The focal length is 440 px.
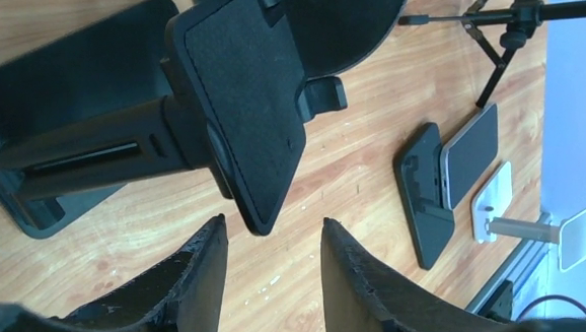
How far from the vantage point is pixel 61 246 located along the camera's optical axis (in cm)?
19.8

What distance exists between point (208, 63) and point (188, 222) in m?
0.14

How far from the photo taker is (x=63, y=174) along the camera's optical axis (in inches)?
5.99

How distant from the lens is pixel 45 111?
184 mm

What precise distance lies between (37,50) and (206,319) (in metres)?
0.15

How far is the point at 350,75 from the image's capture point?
0.34 m

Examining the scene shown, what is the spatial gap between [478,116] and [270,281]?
31.8 centimetres

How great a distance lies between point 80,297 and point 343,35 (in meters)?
0.18

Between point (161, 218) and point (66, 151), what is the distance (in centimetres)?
9.4

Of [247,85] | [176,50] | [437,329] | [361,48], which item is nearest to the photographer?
[437,329]

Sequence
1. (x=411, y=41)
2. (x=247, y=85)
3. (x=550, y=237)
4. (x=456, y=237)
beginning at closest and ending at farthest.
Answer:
(x=247, y=85) → (x=411, y=41) → (x=550, y=237) → (x=456, y=237)

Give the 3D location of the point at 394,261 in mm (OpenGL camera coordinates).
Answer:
(97, -91, -419)

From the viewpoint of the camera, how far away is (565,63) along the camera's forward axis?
2.319 feet

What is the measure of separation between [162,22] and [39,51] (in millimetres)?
60

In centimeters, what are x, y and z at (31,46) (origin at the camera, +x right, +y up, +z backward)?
(-11.2, 5.1, -18.3)

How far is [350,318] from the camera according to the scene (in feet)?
0.29

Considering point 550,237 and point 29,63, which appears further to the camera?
point 550,237

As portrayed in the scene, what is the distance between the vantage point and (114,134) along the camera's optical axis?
0.14 metres

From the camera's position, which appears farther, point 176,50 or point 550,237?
point 550,237

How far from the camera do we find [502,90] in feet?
1.82

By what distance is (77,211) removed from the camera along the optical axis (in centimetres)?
19.7

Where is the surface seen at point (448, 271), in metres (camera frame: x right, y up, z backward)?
(0.180, -0.123, -0.512)
